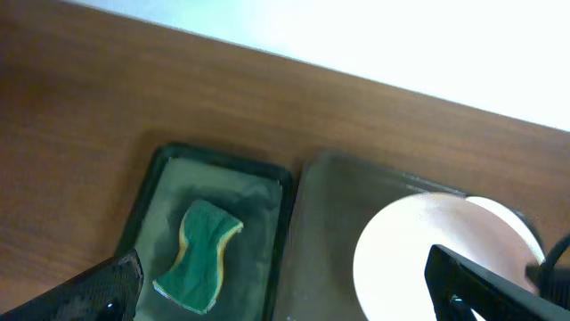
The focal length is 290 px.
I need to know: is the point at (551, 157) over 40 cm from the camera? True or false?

True

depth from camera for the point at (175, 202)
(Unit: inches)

15.2

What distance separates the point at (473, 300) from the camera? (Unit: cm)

7.2

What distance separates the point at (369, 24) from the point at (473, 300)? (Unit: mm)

476

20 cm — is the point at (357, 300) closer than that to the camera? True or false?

False

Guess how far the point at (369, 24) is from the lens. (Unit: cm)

46.4

